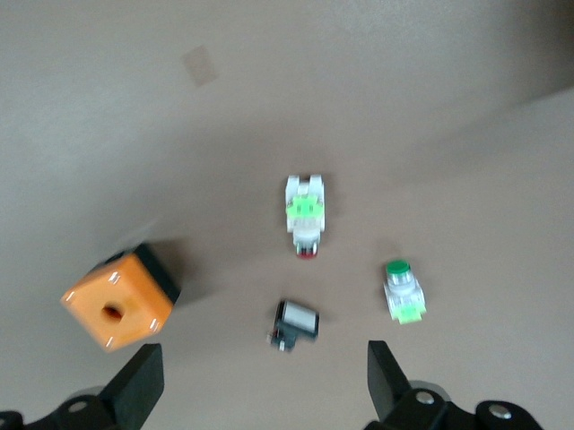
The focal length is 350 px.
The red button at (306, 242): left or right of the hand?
right

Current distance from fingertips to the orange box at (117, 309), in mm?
259

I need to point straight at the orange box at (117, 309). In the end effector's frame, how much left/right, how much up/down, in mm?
left by 169, down by 49

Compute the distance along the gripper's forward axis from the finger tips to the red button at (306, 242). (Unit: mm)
190

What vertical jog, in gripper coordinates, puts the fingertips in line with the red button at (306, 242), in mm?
up by 22

